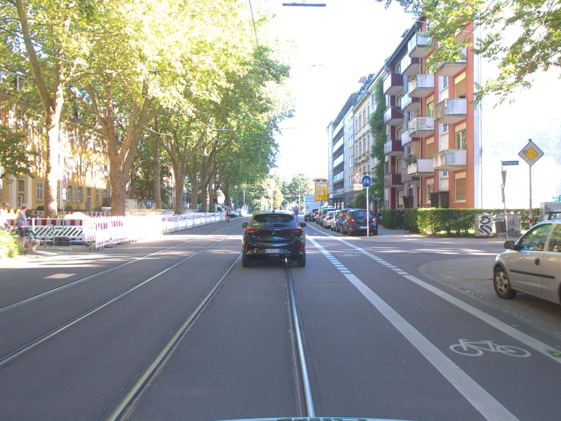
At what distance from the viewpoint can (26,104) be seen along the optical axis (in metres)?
41.0

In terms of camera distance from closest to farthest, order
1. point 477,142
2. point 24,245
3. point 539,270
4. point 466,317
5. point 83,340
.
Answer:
point 83,340, point 466,317, point 539,270, point 24,245, point 477,142

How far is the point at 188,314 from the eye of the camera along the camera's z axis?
827cm

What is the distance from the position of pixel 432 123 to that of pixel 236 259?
82.8 feet

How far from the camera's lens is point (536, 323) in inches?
317

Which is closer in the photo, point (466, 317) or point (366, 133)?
point (466, 317)

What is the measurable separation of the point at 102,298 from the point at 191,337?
11.9ft

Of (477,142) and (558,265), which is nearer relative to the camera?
(558,265)

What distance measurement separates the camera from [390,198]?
178ft

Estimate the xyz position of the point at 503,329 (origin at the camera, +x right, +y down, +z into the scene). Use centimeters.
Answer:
(296, 151, 746)

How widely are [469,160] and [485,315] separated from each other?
80.9 feet

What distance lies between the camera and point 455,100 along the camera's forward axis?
3175 centimetres

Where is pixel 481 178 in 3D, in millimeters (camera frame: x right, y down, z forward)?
(10988, -1681, 30631)

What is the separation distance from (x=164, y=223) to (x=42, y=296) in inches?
1000

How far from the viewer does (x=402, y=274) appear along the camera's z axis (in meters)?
13.4

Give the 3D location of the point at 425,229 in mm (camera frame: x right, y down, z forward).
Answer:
(7721, 944, 30071)

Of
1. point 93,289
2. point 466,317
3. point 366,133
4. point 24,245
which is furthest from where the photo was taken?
point 366,133

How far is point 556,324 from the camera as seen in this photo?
25.8 feet

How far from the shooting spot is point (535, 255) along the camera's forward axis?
882 centimetres

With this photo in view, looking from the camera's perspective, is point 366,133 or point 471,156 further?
point 366,133

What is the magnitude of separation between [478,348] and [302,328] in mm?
2152

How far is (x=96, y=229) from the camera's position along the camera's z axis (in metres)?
26.4

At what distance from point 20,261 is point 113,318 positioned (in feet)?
37.8
